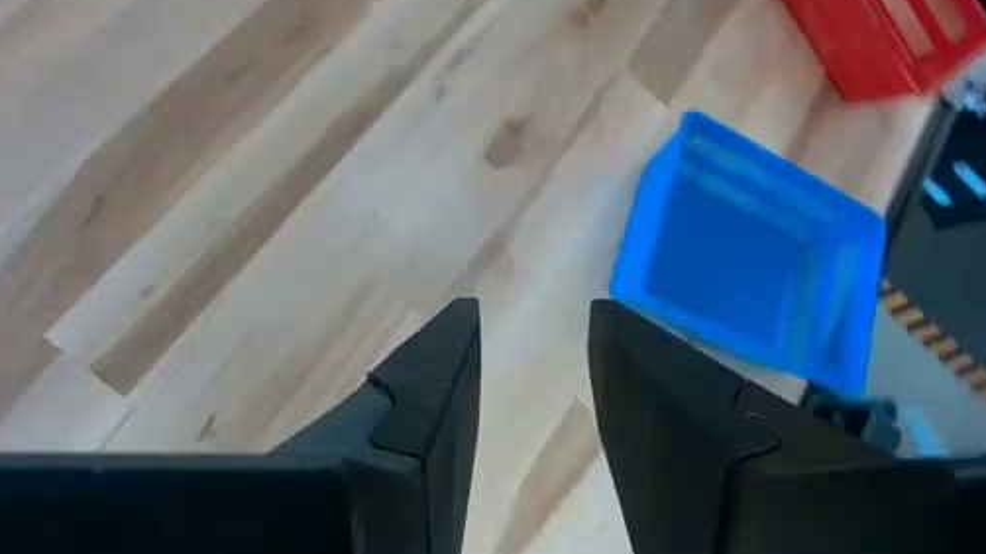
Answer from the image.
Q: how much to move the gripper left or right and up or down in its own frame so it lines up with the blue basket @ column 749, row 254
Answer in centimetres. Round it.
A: 16 to the right, 11 down
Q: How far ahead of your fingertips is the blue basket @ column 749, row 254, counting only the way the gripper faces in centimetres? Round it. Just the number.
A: 29
